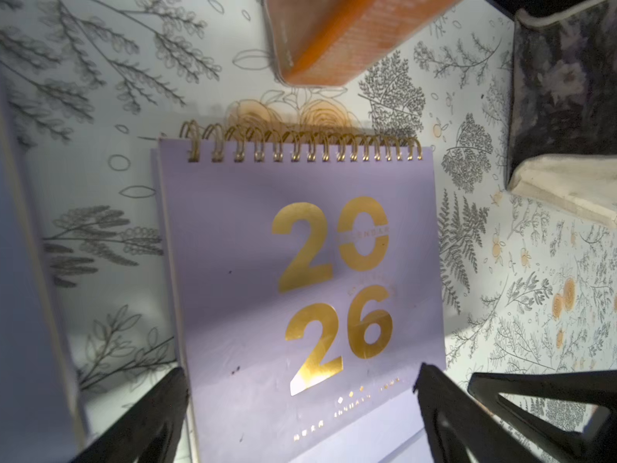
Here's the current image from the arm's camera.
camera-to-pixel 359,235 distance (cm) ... 14.3
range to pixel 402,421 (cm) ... 17.4
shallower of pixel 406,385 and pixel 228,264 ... pixel 228,264
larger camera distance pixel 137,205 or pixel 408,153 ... pixel 408,153
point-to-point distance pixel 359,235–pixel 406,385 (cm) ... 10.3
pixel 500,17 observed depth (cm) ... 24.0
